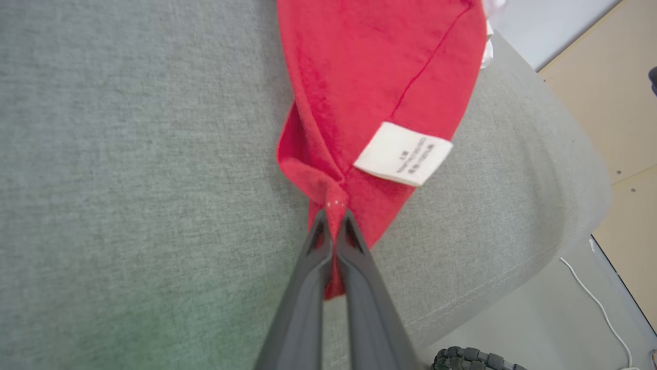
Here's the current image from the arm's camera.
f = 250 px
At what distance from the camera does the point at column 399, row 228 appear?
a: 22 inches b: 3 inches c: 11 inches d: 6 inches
d
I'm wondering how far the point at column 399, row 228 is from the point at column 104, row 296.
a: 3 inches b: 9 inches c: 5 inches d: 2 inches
c
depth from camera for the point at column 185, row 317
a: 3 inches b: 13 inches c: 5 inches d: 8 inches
a
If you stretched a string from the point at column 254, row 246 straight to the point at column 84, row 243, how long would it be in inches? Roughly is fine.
2 inches.
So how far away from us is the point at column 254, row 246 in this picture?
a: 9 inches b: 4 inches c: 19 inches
b
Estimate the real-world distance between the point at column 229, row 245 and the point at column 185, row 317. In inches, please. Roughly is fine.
1 inch.
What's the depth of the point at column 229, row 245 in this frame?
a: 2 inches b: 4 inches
b
